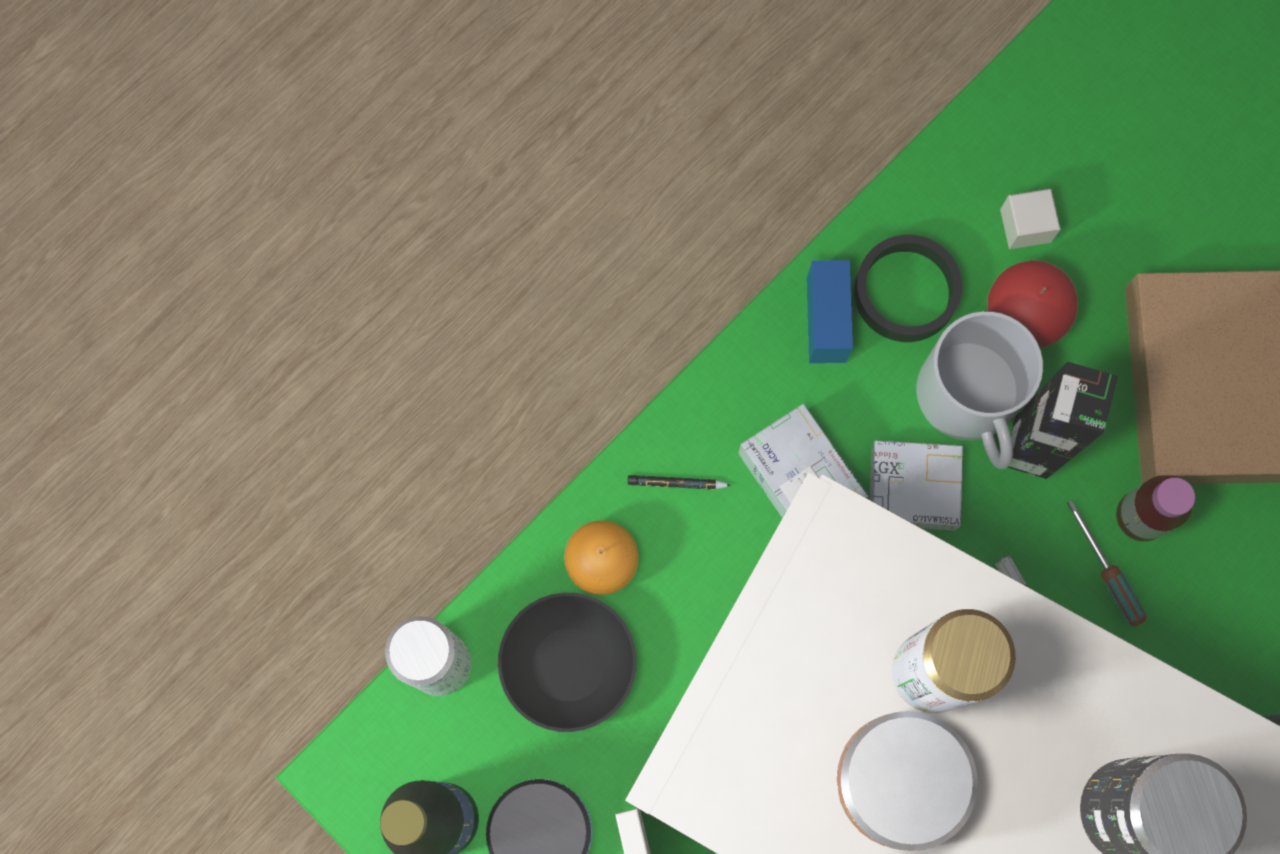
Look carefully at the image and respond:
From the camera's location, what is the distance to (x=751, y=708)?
107.3cm

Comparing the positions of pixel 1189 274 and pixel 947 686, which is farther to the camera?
pixel 1189 274

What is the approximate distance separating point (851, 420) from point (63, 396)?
125.6 centimetres

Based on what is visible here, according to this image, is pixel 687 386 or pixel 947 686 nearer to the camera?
pixel 947 686

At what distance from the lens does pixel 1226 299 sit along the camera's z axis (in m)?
1.421

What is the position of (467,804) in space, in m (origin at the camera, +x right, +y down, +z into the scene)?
(-0.136, 0.297, 1.306)

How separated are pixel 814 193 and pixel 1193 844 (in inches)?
58.32

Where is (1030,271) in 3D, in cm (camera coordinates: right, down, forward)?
(33.0, -13.2, 140.3)

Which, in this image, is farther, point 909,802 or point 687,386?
point 687,386

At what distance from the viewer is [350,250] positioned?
2290 millimetres

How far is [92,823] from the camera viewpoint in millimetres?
2122

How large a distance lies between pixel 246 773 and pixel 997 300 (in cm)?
121.9

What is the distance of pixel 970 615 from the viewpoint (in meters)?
0.952

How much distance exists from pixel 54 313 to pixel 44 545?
321mm

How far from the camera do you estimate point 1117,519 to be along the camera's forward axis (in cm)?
142.0

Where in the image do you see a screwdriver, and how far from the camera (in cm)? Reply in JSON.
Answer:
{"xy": [1113, 578], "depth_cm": 139.4}

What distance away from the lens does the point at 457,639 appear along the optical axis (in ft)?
4.337

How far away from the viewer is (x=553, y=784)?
4.405 ft
